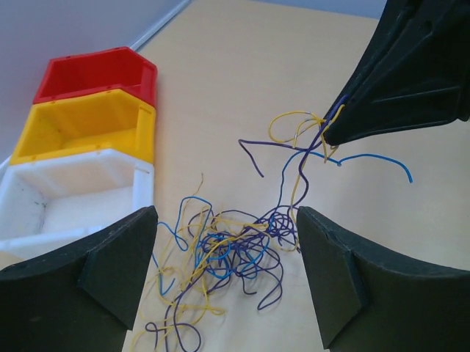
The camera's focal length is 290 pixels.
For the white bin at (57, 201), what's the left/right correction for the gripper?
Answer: 10.5 in left
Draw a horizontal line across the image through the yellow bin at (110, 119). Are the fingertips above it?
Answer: no
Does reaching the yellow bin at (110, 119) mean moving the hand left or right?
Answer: left
